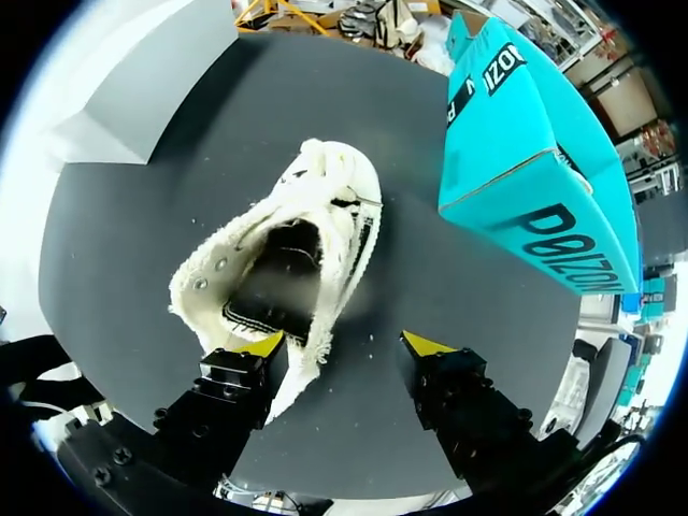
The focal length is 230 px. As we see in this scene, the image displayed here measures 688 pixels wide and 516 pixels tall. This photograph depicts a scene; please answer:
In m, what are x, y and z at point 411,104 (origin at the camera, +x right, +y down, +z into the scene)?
(0.088, -0.201, 0.246)

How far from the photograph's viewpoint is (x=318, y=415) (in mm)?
191

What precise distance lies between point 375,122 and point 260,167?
14.3 cm

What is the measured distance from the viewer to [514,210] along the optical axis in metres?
0.154

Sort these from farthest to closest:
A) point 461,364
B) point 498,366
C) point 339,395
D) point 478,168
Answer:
point 498,366
point 339,395
point 478,168
point 461,364

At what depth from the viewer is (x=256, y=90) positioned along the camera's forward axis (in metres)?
0.224

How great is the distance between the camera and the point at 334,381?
0.198 meters

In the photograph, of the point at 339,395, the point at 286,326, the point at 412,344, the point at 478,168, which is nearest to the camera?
the point at 412,344

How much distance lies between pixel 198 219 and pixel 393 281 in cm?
21.0

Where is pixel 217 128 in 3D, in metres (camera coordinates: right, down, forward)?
(-0.154, -0.154, 0.213)

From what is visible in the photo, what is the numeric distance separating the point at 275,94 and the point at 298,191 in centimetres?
19.8

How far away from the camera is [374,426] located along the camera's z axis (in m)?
0.196

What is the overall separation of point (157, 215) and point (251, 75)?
0.226 m

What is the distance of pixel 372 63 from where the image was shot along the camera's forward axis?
0.250 metres

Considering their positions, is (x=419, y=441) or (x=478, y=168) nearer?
(x=478, y=168)

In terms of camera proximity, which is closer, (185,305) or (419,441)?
(185,305)

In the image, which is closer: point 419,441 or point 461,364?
point 461,364

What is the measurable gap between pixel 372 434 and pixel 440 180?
11.86 inches

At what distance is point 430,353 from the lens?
0.282ft

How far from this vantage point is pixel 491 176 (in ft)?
0.457

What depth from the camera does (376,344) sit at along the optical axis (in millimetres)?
207

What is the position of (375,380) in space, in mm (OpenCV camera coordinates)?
(31, 125, 202)

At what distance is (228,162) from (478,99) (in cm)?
27.9
